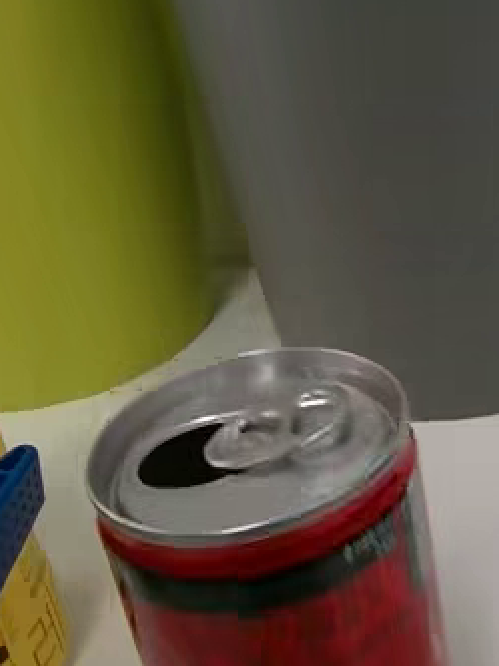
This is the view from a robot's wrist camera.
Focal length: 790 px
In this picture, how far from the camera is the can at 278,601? Along the camera's viewing axis, the can at 278,601 is 11.3 cm out.
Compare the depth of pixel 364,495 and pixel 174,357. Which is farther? In this photo, of pixel 364,495 and pixel 174,357, the more distant one is pixel 174,357.
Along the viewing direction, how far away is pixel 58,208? The depth of pixel 58,208 is 34.4 cm.
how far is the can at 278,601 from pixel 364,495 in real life Measured in 3D, the distance from pixel 364,495 to the can at 278,601 is 1.8 cm.
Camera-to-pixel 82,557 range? Pixel 82,557 lies at roughly 28.0 cm from the camera.
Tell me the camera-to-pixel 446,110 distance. Seen from the camera, pixel 446,110 lies at a depth of 24.1 cm.
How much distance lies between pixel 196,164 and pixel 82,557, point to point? The 3D distance between pixel 196,164 and pixel 82,557 comes to 21.7 cm.
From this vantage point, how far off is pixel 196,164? The distance from the camera to pixel 196,164 is 41.9 cm.
